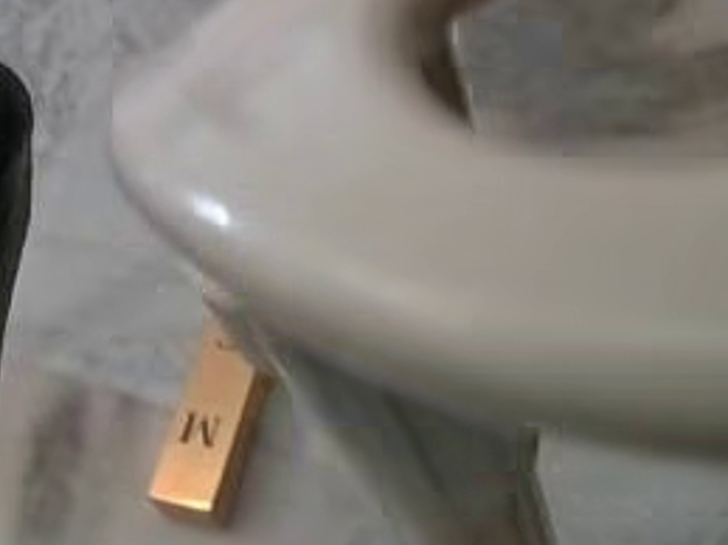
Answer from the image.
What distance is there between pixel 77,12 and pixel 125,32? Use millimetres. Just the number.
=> 66
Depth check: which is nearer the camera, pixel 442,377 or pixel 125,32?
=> pixel 442,377
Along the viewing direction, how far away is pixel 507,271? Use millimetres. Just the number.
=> 83
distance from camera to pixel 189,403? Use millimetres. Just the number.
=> 836
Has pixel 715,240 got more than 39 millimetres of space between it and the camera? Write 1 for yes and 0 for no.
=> 1
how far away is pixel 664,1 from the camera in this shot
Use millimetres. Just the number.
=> 996
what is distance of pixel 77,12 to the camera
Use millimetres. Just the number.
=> 1104
